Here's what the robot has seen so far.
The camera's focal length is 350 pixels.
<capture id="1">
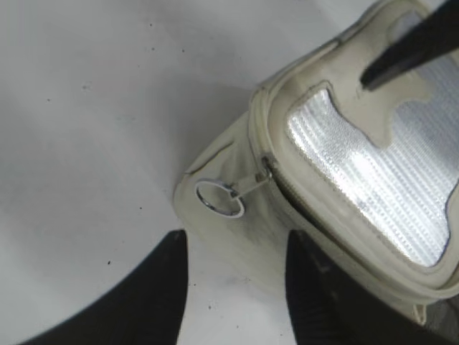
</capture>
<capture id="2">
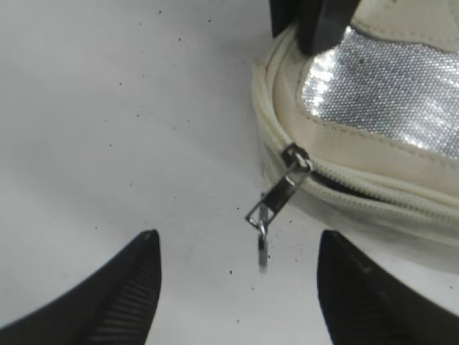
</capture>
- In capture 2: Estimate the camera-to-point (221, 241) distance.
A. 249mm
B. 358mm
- A
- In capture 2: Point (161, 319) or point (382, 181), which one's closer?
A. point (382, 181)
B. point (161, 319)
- A
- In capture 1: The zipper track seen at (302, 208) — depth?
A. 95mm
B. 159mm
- B
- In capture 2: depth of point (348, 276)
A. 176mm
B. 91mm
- B
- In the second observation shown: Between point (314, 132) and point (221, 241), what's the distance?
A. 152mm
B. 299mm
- A
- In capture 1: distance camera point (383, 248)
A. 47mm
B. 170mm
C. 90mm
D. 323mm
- B
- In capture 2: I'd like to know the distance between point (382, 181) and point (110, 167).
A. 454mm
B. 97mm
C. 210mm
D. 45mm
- C
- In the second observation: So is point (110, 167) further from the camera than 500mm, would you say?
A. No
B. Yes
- A
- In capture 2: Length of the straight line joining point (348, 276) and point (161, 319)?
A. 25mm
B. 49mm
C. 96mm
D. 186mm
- D
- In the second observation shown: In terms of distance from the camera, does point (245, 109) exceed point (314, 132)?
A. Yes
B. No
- A
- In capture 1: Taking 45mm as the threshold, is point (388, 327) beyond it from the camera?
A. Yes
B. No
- A
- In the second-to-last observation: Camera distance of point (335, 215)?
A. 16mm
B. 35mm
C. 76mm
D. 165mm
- D
